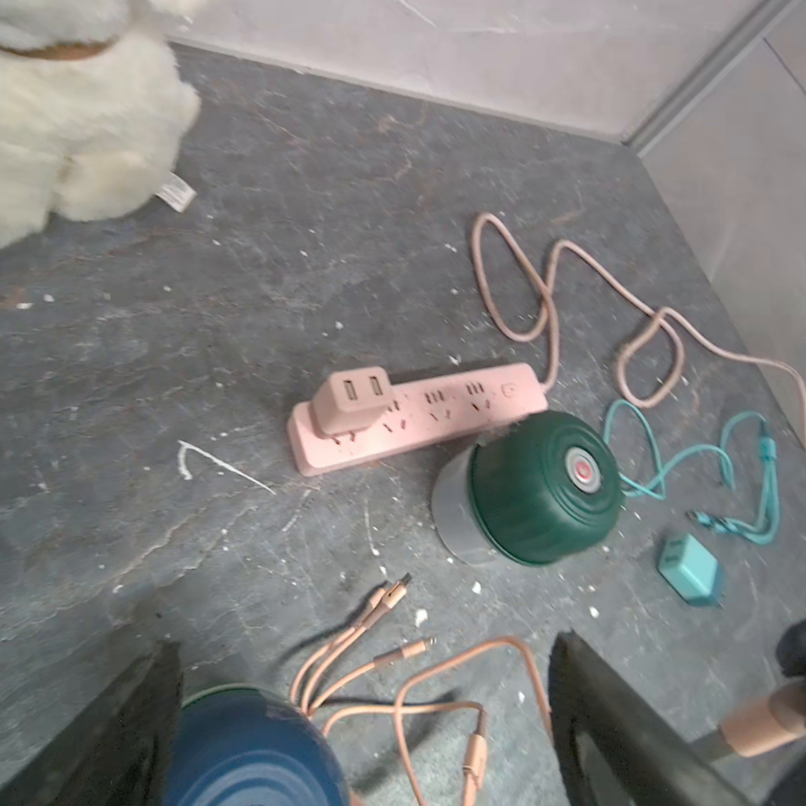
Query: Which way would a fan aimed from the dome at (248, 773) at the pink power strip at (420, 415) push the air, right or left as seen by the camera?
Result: right
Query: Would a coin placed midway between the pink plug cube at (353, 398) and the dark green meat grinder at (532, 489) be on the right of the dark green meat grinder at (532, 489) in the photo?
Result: no
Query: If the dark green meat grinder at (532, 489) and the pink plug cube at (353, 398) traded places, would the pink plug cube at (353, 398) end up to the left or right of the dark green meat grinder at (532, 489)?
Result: right
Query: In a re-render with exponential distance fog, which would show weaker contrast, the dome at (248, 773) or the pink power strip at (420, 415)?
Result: the pink power strip
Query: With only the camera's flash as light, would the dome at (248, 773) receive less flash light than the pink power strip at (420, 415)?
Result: no
